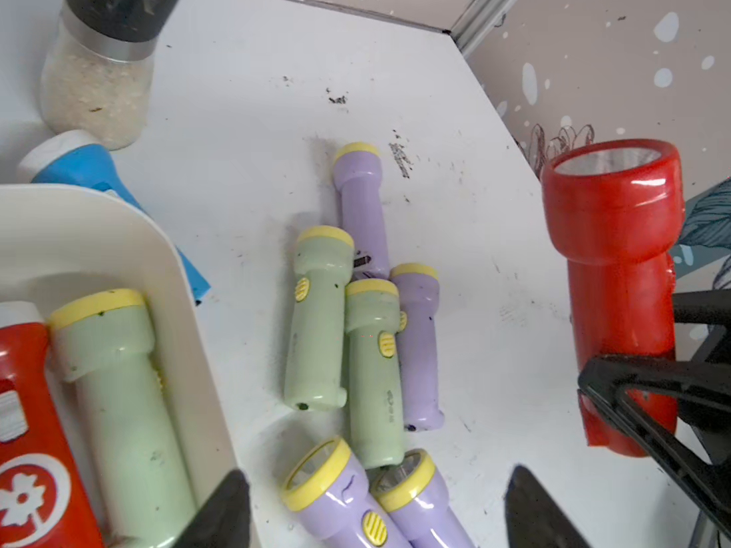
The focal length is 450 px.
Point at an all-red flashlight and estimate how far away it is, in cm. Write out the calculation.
Pixel: (611, 185)
Endpoints: (607, 142), (632, 354)
Span in the image = sqrt((632 - 607)**2 + (354 - 142)**2) = 213 px
Actual span ~ 7.5 cm
Depth = focal length * actual span / span in the image = 450 * 7.5 / 213 = 15.8 cm
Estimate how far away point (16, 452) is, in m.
0.18
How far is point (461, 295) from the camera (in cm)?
46.2
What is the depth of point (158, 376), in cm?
23.9
